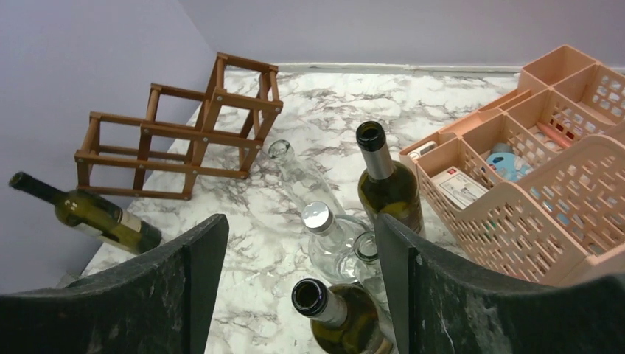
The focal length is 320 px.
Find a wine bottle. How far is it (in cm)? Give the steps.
Pixel: (85, 212)
Opposite edges: (77, 229), (93, 193)
Span in pixels = √((93 − 77)² + (229 − 193)²) = 39 px
Actual span ≈ 7.1 cm
Distance from the camera = focal length × actual span / span in pixels = 320 × 7.1 / 39 = 58.3 cm
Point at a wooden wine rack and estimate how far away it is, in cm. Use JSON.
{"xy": [263, 107], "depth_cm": 58.1}
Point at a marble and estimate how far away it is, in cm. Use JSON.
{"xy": [413, 102], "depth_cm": 69.1}
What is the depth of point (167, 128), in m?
0.587
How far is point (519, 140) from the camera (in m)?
0.503
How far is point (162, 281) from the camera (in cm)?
8.5
